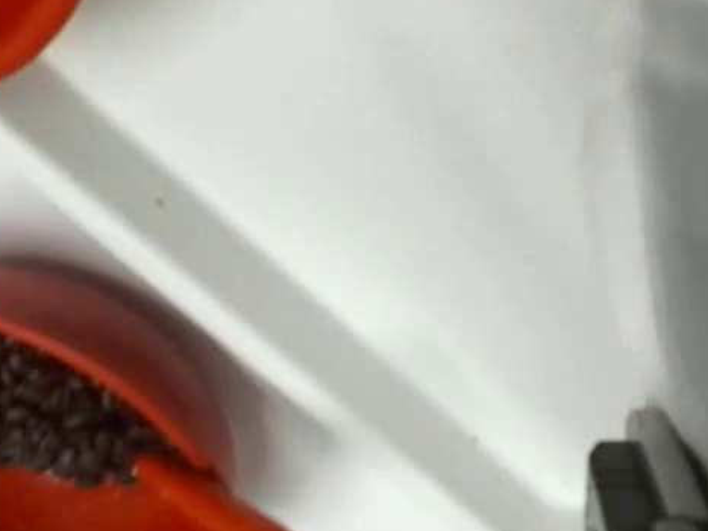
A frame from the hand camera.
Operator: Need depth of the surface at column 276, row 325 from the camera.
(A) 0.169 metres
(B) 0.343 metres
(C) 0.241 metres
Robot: (B)
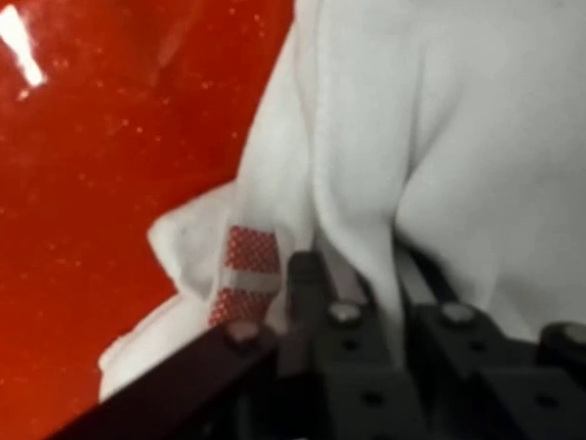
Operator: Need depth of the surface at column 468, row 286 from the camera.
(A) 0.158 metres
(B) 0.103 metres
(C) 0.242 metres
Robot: (A)
